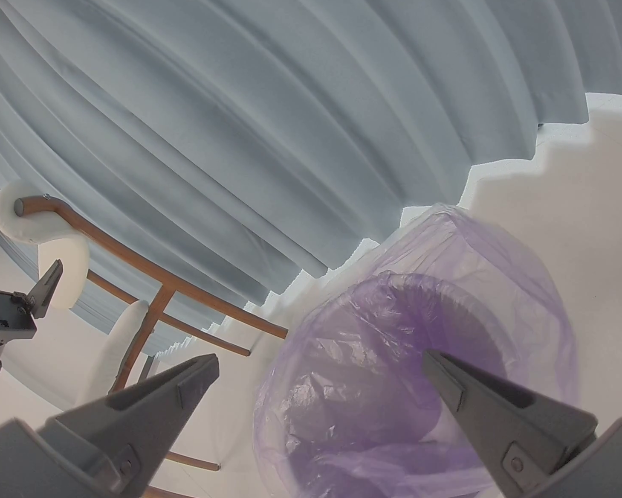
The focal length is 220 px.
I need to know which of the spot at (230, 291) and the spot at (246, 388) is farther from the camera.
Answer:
spot at (230, 291)
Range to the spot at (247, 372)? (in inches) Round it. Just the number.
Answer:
28
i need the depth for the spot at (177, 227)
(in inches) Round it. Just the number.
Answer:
26
